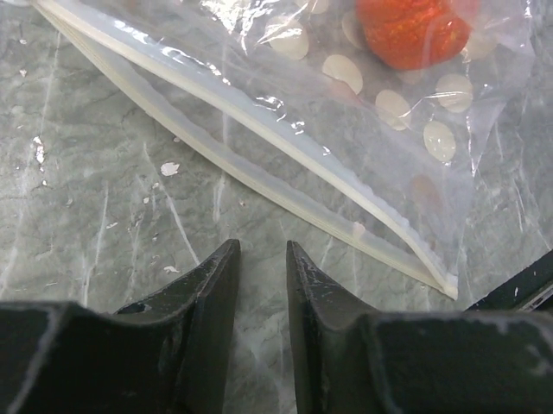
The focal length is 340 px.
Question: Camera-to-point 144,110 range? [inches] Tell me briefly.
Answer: I'd say 6.2 inches.

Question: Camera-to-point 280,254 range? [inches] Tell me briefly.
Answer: I'd say 6.7 inches.

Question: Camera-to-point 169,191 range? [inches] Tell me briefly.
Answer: I'd say 6.1 inches.

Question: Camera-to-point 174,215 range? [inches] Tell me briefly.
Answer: I'd say 6.1 inches.

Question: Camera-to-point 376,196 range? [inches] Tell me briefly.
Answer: I'd say 7.9 inches.

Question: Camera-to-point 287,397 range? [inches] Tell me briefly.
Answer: I'd say 6.2 inches.

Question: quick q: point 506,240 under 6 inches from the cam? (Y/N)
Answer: N

